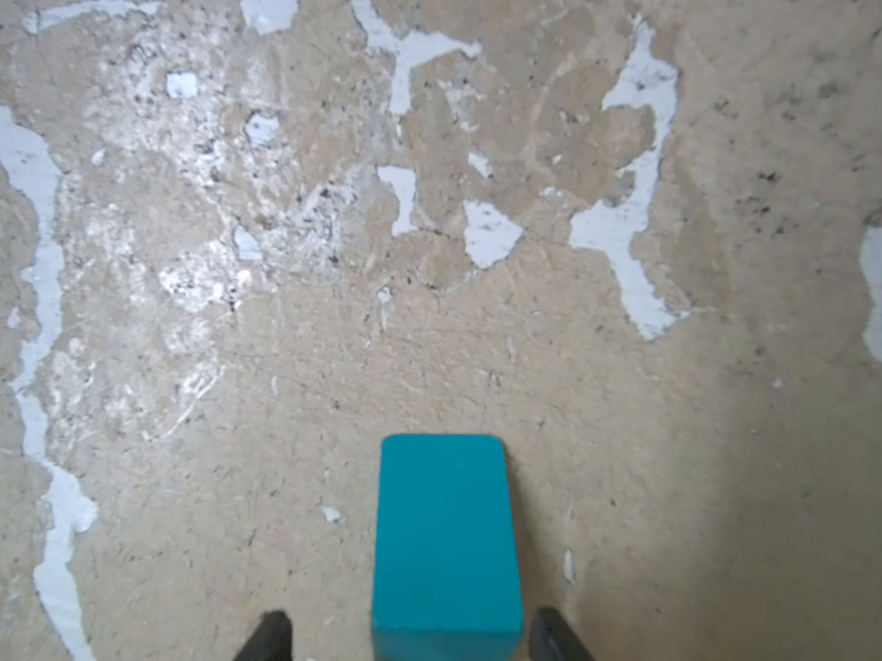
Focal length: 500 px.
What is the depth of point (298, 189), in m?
0.122
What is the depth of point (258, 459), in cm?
12.5
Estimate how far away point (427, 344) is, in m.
0.123
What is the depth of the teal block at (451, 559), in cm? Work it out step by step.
Actual size ≈ 2.9 cm
Edges: (375, 559), (516, 559)
Apparent size = 516 − 375 = 141 px
Depth = focal length × actual size / apparent size = 500 × 2.9 / 141 = 10.3 cm
